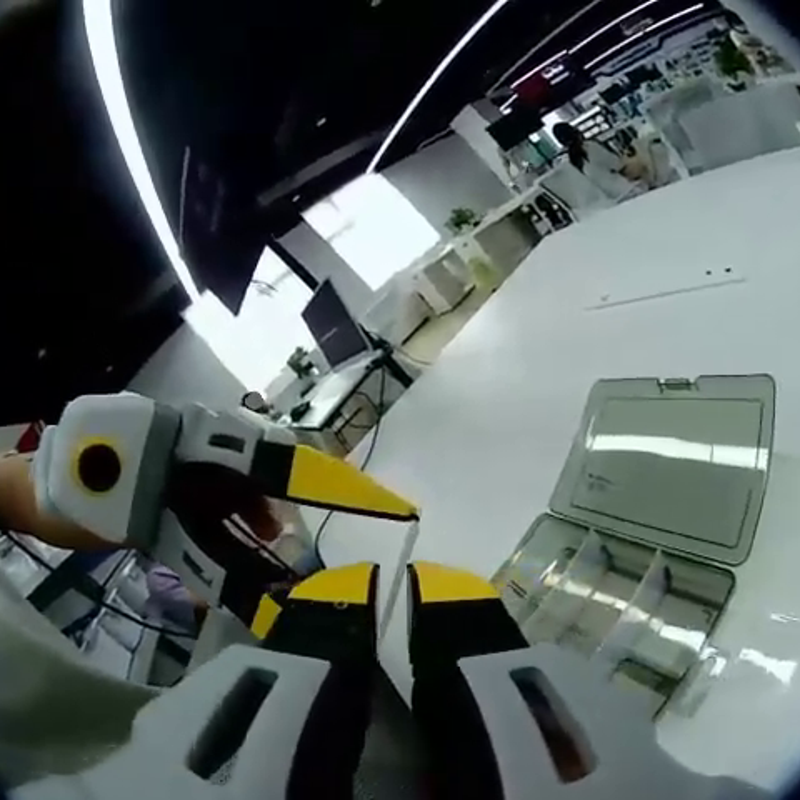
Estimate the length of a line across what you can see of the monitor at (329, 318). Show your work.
Actual size ~ 22.3 cm
Edge pixels: (315, 292), (351, 358)
Apparent size = sqrt((351 - 315)**2 + (358 - 292)**2) = 75 px
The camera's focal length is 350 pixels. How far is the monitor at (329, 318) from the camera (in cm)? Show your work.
Depth = focal length * actual size / apparent size = 350 * 22.3 / 75 = 104.1 cm
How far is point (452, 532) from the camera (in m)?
0.37
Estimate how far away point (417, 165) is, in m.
4.46
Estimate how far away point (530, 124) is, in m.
2.32
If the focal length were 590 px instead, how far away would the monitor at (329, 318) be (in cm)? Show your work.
Depth = focal length * actual size / apparent size = 590 * 22.3 / 75 = 175.4 cm
